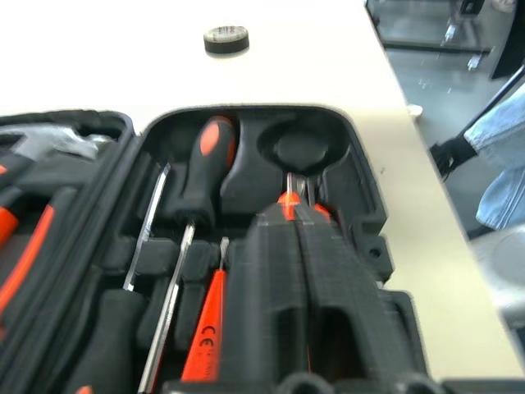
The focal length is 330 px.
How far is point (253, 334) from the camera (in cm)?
6.2
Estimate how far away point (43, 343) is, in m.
0.12
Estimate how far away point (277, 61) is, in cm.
34.1
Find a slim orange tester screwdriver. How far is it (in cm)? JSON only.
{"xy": [206, 327], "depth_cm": 13.0}
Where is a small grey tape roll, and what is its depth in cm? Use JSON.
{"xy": [225, 39], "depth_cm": 35.6}
